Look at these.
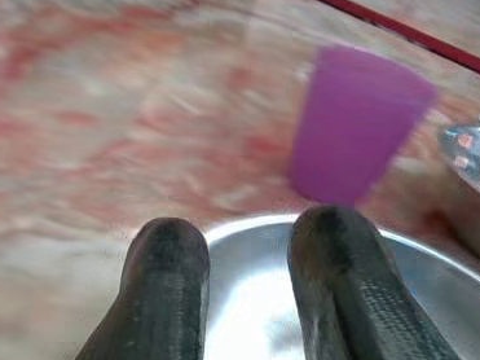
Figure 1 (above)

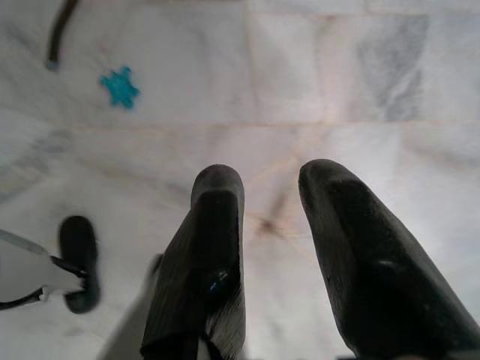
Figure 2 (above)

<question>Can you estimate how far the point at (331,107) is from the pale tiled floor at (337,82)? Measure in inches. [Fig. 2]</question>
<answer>around 2.2 inches</answer>
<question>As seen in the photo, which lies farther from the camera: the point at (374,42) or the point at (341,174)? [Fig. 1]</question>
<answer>the point at (374,42)</answer>
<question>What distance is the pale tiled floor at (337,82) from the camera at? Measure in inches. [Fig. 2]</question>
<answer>around 25.4 inches</answer>
